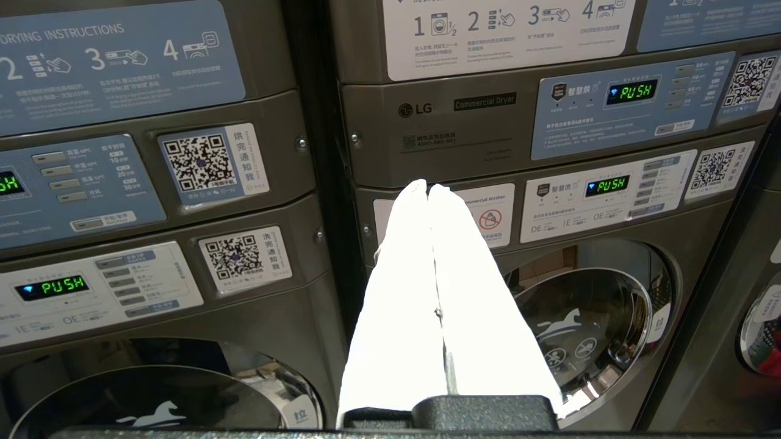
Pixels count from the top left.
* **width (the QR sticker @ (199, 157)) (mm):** 61
